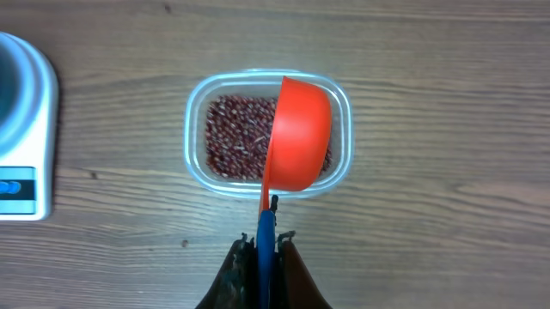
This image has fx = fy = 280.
the bowl at (256, 81) z-depth (cm) = 27.3
gap fingertips the scale at (27, 74) (cm) = 36.9
the bowl at (256, 81) side relative to gripper (left/right) = left
hand-cam up/down offset from the tool axis to the bowl at (256, 81) (cm; positive means up) = +2.1
